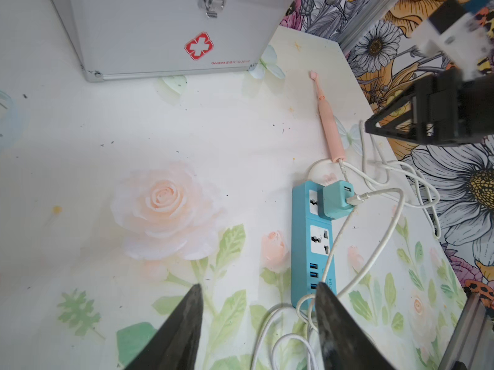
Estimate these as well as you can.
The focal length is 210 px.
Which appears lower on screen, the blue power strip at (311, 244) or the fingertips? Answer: the fingertips
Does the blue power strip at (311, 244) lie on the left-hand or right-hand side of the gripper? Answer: right
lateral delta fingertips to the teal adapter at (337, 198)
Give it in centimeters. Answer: 10.1 centimeters right
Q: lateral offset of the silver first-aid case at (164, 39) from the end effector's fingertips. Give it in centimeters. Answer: 11.1 centimeters left
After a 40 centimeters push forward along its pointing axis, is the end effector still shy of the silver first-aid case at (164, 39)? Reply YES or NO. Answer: NO
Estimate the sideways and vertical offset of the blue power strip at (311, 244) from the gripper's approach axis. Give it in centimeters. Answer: 6.7 centimeters right and 11.0 centimeters down
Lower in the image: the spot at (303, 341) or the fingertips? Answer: the spot at (303, 341)
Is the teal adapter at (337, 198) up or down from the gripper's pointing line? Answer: down
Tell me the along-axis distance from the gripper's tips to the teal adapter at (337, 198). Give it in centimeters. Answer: 17.5 centimeters
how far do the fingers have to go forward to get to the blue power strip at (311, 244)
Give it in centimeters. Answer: 14.8 centimeters
